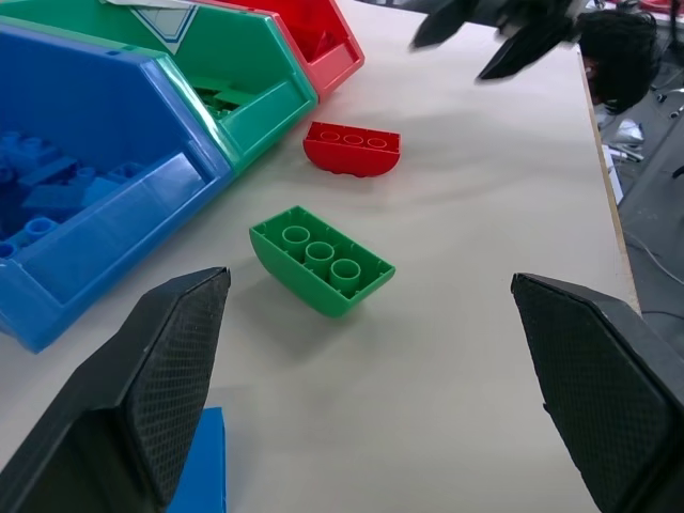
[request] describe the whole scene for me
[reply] A white tabletop with blue, green and red plastic bins along the left, with toy bricks inside. A green brick lies with its hollow underside showing, a red one sits further back, and part of a blue object shows near the bottom left. Black gripper fingers frame the view, and another dark, blurry gripper-like shape is at the top right.
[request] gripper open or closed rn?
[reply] It's open, with the fingers spread wide apart.
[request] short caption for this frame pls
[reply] Wrist view of toy bricks and sorting bins
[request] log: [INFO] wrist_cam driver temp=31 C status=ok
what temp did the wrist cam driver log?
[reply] 31 C
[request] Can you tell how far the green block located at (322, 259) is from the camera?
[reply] 193 millimetres
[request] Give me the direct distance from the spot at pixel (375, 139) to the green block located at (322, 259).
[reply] 122 millimetres
